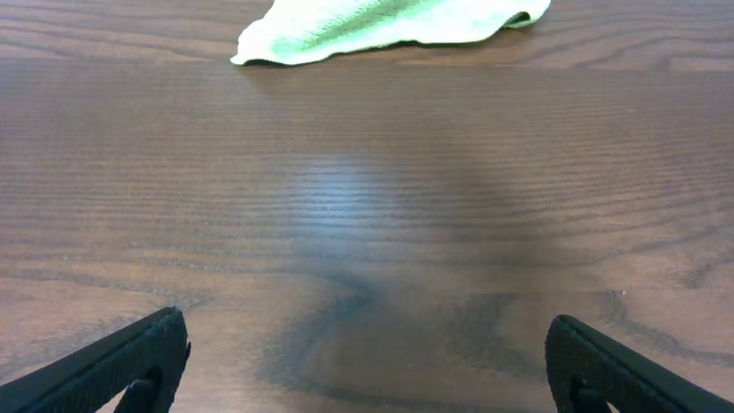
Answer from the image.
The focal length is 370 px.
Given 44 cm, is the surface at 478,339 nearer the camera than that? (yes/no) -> yes
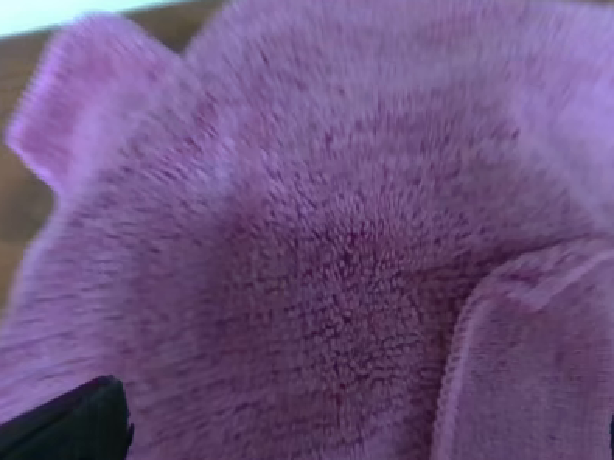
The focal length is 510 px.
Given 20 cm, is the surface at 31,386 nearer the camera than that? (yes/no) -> yes
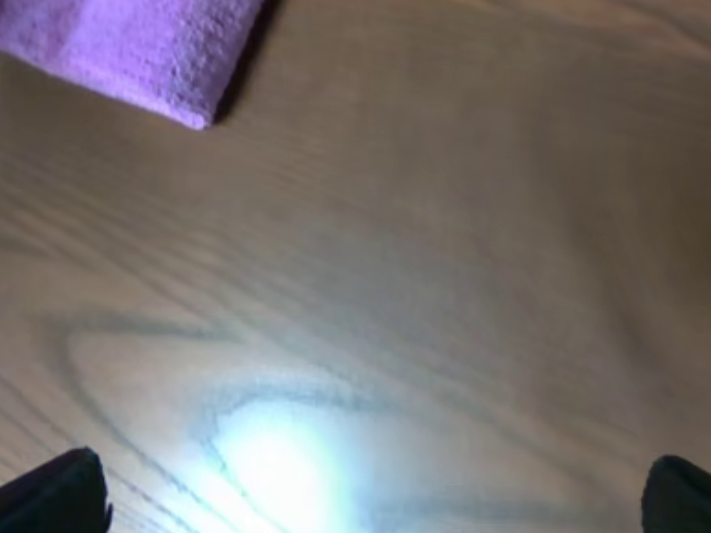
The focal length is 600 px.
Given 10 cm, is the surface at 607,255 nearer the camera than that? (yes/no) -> no
